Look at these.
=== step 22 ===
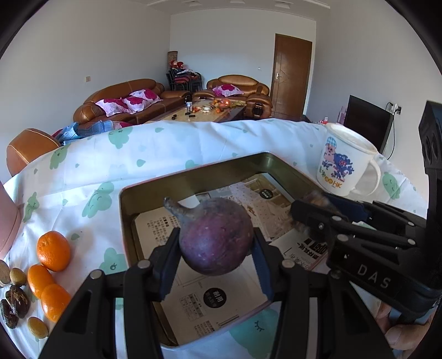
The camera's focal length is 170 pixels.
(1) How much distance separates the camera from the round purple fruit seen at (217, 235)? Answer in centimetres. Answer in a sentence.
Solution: From where the picture was taken, the round purple fruit seen at (217, 235) is about 8 cm away.
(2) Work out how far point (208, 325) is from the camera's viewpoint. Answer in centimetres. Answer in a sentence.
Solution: Point (208, 325) appears at a camera distance of 10 cm.
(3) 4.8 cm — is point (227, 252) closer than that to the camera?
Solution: No
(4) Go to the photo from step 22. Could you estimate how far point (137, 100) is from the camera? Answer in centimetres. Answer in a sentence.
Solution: Point (137, 100) lies at roughly 212 cm from the camera.
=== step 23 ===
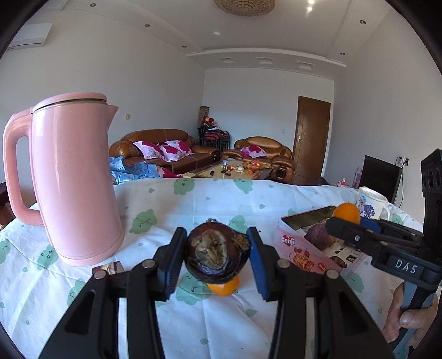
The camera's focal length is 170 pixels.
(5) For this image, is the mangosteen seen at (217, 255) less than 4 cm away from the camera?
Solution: No
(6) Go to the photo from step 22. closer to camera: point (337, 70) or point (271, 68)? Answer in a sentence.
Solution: When point (337, 70) and point (271, 68) are compared by distance to the camera, the closer is point (337, 70).
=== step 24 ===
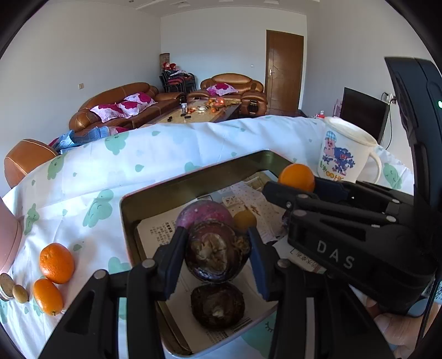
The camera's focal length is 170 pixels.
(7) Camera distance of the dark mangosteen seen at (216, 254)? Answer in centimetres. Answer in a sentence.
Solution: From the lens, the dark mangosteen seen at (216, 254) is about 10 cm away.
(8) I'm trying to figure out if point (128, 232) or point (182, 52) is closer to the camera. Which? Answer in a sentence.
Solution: Looking at point (128, 232) and point (182, 52), what sits nearer the lens is point (128, 232).
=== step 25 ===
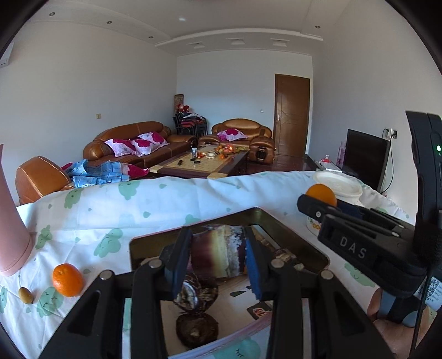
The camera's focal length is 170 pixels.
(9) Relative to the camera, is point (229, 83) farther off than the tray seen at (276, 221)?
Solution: Yes
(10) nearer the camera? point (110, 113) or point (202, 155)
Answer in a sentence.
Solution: Between point (110, 113) and point (202, 155), the one that comes first in depth is point (202, 155).
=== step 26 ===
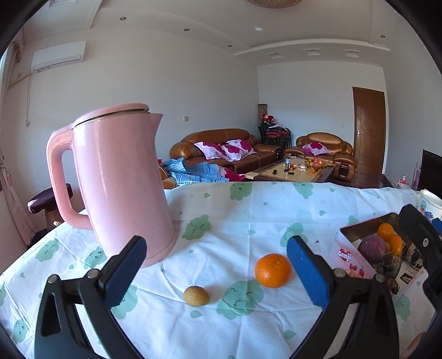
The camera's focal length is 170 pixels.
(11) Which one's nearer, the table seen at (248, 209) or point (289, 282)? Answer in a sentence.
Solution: For the table seen at (248, 209) versus point (289, 282), closer to the camera is point (289, 282).
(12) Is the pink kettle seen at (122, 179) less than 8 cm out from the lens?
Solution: No
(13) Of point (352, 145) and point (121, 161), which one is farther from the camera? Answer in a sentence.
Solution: As for point (121, 161) and point (352, 145), the farther away is point (352, 145).
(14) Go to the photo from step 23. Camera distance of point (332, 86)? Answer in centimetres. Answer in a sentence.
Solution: Point (332, 86) appears at a camera distance of 304 cm.
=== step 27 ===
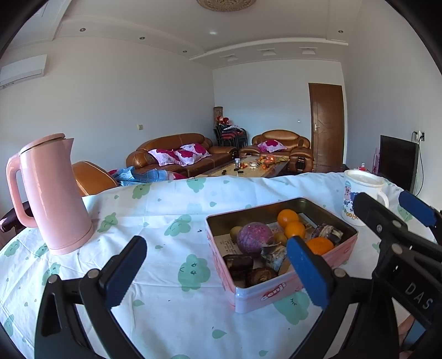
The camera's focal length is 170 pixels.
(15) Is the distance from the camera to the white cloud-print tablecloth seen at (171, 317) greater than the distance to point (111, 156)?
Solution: No
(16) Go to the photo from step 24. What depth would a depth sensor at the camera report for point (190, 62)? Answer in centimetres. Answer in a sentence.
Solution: The camera sees point (190, 62) at a depth of 328 cm.
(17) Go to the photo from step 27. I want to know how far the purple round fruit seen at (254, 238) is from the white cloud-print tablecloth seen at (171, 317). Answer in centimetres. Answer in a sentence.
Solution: The segment joining the purple round fruit seen at (254, 238) and the white cloud-print tablecloth seen at (171, 317) has a length of 14 cm.
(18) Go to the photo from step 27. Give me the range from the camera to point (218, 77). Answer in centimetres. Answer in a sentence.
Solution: Measured from the camera, point (218, 77) is 409 cm away.
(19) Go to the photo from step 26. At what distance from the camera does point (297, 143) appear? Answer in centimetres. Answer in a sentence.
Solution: The distance between the camera and point (297, 143) comes out to 352 cm.
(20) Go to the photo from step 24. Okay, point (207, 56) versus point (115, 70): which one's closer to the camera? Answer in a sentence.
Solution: The nearer to the camera, of point (207, 56) and point (115, 70), is point (115, 70).
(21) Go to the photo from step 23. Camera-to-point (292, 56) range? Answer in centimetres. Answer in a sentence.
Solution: The estimated depth of point (292, 56) from the camera is 251 cm.
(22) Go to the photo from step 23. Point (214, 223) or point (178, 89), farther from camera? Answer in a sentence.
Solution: Between point (214, 223) and point (178, 89), the greater distance from the camera belongs to point (178, 89).
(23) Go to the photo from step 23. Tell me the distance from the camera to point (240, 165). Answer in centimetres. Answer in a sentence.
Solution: Measured from the camera, point (240, 165) is 228 cm away.
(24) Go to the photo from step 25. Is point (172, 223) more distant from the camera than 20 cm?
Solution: Yes
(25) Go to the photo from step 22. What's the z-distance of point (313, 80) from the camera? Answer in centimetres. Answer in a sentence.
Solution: The distance between the lens and point (313, 80) is 288 cm.
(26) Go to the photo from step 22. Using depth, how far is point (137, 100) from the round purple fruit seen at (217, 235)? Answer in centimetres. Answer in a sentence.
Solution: The distance separating point (137, 100) and the round purple fruit seen at (217, 235) is roughly 273 cm.
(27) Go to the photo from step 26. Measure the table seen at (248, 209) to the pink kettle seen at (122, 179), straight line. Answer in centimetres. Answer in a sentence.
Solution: The distance of the table seen at (248, 209) from the pink kettle seen at (122, 179) is about 23 cm.
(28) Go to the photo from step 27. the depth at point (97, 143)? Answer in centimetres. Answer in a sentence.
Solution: From the look of it, point (97, 143) is 196 cm from the camera.
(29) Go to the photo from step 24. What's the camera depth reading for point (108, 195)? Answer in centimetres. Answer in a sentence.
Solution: The distance between the camera and point (108, 195) comes out to 21 cm.
